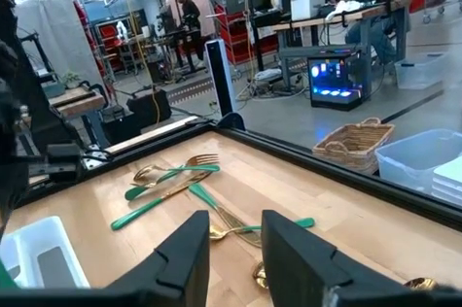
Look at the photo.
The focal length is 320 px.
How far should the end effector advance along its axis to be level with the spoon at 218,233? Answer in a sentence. The fingertips would draw even with the spoon at 218,233 after a forward move of 28.8 cm.
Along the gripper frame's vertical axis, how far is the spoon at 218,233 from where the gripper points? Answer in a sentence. For the arm to point straight at the spoon at 218,233, its up/down shift in the tool frame is 17.5 cm down.
